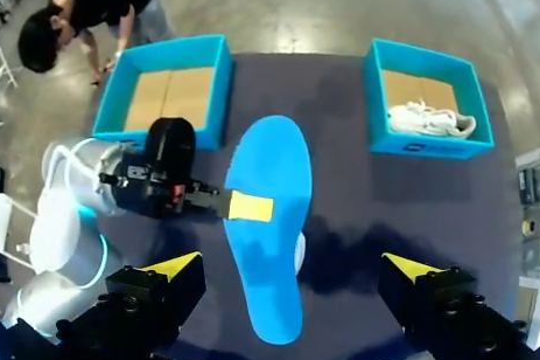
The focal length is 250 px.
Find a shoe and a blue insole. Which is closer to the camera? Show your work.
Shoe: pixel (412, 117), depth ≈ 60.9 cm
Blue insole: pixel (270, 166), depth ≈ 24.3 cm
Depths: 24.3 < 60.9
Answer: blue insole
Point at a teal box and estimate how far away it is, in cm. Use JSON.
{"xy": [191, 50], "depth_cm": 63.5}
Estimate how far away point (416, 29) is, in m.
1.815
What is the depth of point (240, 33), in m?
1.727
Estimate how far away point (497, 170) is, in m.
0.665
